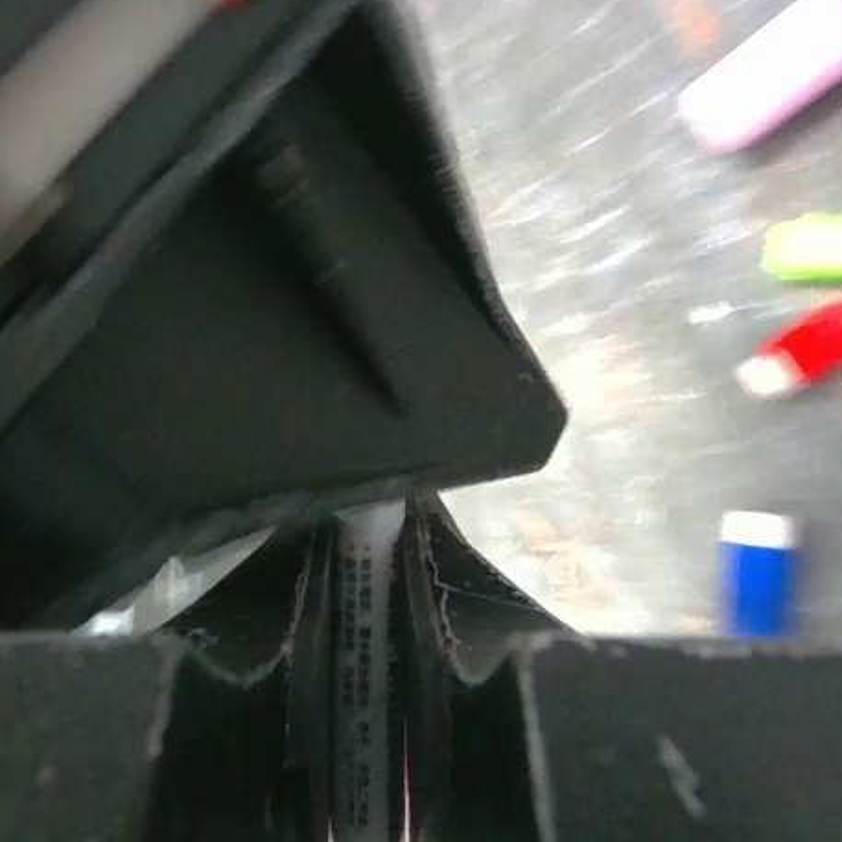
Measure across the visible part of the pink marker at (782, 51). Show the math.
True size ≈ 2.4 cm
Edge pixels: (764, 26), (815, 96)
Size in pixels = √((815 - 764)² + (96 - 26)²) = 87 px
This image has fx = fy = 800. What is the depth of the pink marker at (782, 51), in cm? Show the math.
Depth = focal length · true size / size in pixels = 800 · 2.4 / 87 = 22.1 cm
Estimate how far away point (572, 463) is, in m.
0.23
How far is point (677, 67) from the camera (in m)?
0.23
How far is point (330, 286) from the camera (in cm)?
9.6
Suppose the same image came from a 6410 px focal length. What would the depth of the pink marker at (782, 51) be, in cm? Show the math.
Depth = focal length · true size / size in pixels = 6410 · 2.4 / 87 = 176.8 cm
